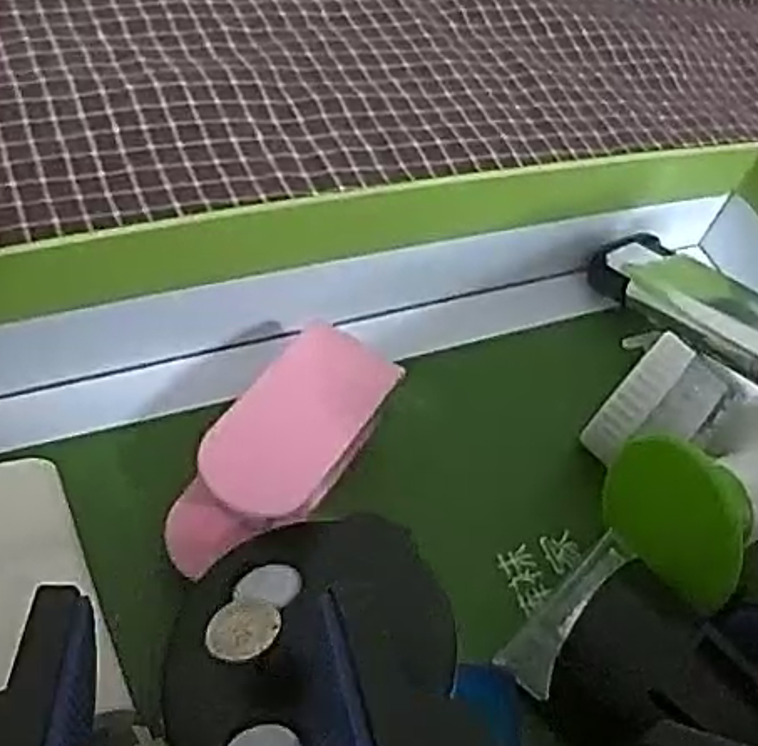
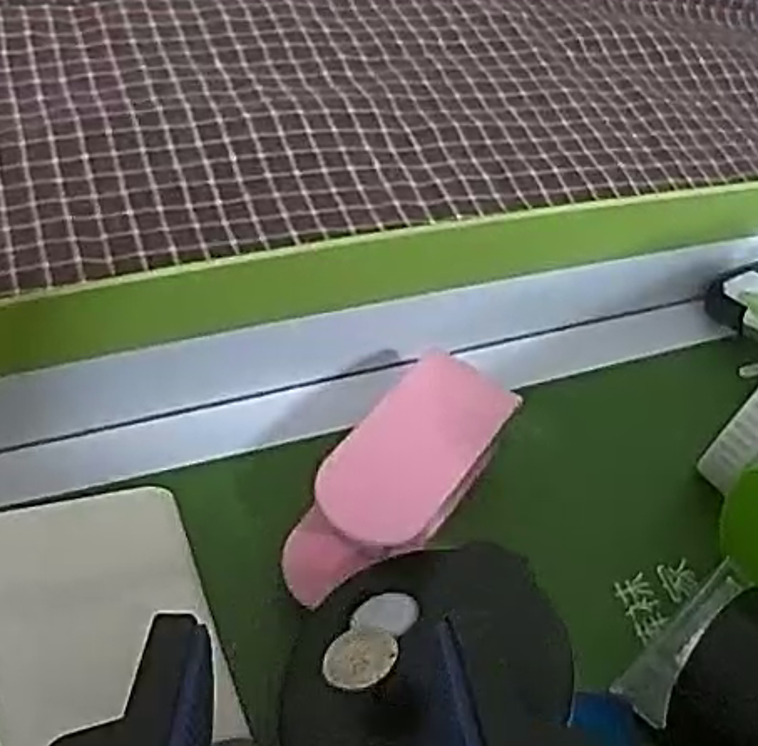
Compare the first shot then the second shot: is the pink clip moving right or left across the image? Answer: right
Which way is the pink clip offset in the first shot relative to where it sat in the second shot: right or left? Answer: left
